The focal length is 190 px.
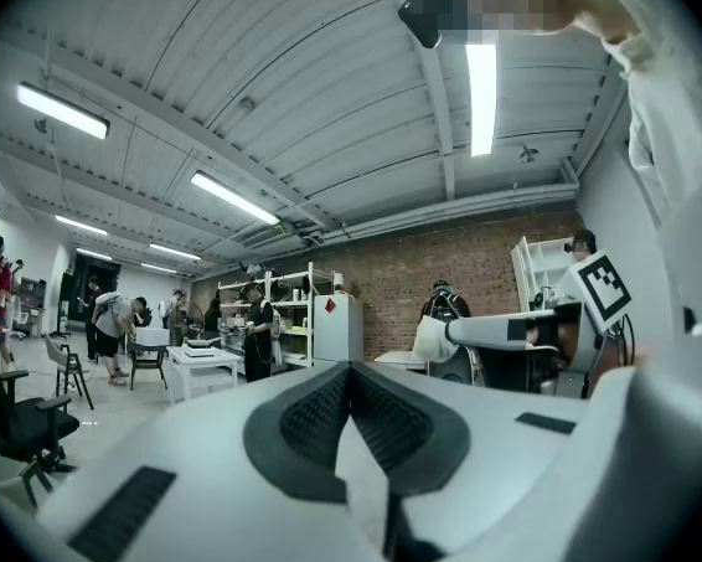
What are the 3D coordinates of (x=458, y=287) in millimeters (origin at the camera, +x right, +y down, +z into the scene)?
(1423, 93, 2308)

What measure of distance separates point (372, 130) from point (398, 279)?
1936mm

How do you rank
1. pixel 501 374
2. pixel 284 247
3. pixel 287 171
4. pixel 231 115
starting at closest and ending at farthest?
pixel 501 374, pixel 231 115, pixel 287 171, pixel 284 247

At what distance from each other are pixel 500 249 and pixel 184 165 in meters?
4.178

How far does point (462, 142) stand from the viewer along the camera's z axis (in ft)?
4.982

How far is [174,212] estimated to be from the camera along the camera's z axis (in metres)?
2.323

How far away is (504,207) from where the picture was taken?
6.761 feet

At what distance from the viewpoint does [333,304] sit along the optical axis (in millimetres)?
2410

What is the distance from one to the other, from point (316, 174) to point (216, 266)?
4655 mm

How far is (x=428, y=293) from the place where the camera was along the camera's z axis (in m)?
2.480

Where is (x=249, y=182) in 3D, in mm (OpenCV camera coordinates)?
(-1329, -1283, 2088)

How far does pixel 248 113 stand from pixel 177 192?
1.896 metres

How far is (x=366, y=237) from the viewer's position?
120.33 inches

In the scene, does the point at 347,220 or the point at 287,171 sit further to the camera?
the point at 347,220

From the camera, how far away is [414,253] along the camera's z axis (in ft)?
8.700

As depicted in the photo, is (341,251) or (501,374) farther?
(341,251)

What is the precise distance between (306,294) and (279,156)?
182.0cm

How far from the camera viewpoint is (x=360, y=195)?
254.8 centimetres

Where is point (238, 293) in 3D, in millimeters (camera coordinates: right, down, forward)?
(-2809, 337, 4269)

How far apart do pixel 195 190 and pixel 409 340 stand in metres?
3.760

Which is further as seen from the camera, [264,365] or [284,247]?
[284,247]

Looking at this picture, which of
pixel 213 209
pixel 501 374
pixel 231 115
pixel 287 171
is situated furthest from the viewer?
pixel 213 209

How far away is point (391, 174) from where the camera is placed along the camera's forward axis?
6.937 feet
